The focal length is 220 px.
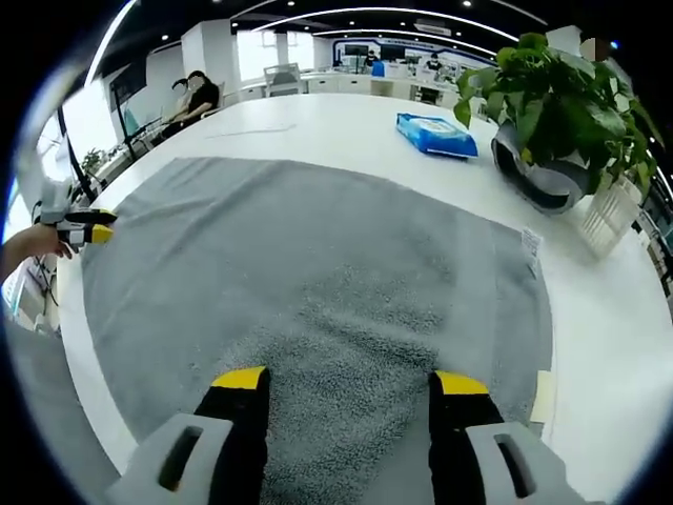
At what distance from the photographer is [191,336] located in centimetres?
12.6

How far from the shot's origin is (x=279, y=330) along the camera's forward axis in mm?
132

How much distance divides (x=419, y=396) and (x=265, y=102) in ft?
3.588

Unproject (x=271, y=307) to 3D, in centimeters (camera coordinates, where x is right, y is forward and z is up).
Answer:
(-5.0, 14.3, -2.6)

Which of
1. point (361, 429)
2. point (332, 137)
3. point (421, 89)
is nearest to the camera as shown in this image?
point (361, 429)

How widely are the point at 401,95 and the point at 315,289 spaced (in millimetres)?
4017

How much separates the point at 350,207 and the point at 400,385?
0.163 m

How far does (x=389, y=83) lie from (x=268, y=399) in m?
3.413

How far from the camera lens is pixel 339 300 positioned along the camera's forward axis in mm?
148

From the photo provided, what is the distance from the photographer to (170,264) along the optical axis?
0.165 m

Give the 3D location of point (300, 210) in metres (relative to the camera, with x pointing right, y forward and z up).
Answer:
(-0.044, 0.205, 0.056)

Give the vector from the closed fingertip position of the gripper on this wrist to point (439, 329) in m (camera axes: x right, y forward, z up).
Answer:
(0.049, 0.003, 0.016)

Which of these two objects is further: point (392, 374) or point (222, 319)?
point (222, 319)

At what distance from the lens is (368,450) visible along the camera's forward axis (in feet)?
0.284

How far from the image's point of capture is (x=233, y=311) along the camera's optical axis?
0.139 m

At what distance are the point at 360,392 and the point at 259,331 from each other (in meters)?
0.073

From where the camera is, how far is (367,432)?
93 millimetres

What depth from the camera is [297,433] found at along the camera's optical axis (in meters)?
0.093

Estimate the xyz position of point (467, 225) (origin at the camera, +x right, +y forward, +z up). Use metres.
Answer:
(0.122, 0.197, 0.044)

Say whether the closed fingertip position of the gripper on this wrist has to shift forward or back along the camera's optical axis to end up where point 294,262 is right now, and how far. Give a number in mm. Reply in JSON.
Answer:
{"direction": "forward", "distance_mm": 39}

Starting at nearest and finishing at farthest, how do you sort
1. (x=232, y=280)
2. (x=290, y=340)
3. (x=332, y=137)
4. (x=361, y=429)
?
1. (x=361, y=429)
2. (x=290, y=340)
3. (x=232, y=280)
4. (x=332, y=137)

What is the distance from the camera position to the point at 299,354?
0.123m

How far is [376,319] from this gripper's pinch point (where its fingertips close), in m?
0.027

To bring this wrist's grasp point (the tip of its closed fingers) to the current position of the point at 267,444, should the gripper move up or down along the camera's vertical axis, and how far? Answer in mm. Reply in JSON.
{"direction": "down", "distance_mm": 40}

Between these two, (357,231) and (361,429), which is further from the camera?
(357,231)

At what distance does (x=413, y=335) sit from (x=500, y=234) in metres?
0.155

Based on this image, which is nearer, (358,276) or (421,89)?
(358,276)
